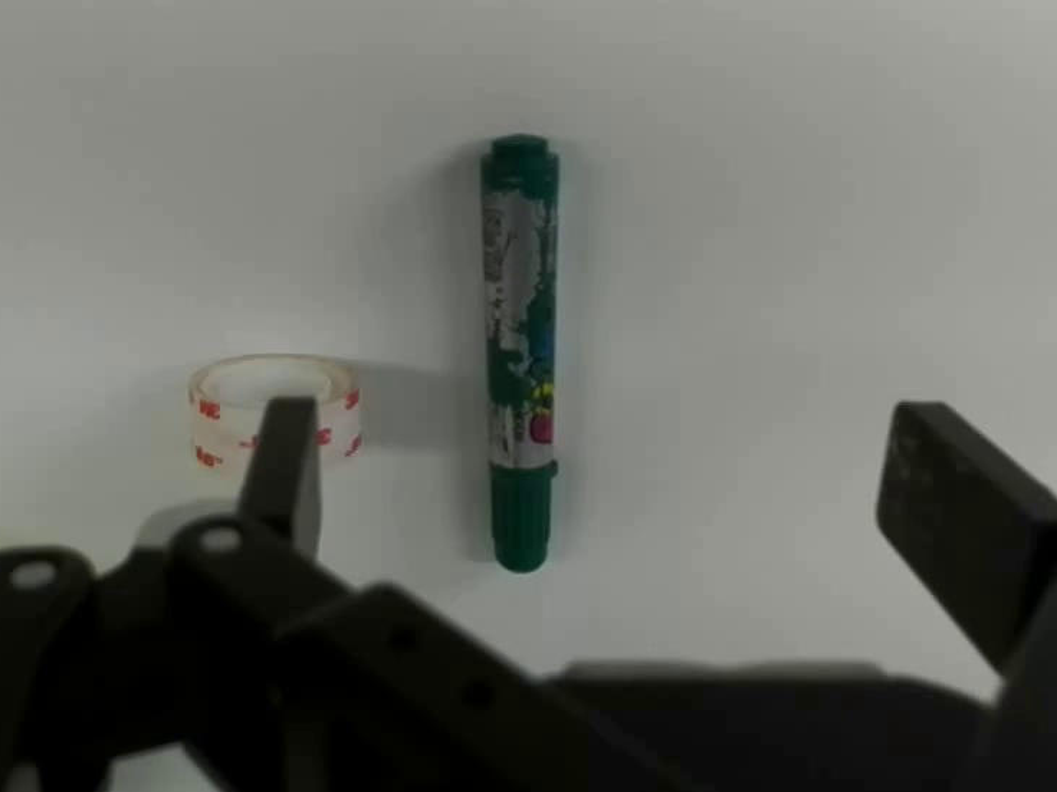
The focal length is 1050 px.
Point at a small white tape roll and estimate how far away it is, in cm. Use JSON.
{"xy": [235, 384], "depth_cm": 27.5}
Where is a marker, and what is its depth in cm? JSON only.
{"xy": [522, 161], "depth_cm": 25.9}
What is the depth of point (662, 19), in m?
0.26
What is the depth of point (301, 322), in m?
0.28
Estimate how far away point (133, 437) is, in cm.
29.4
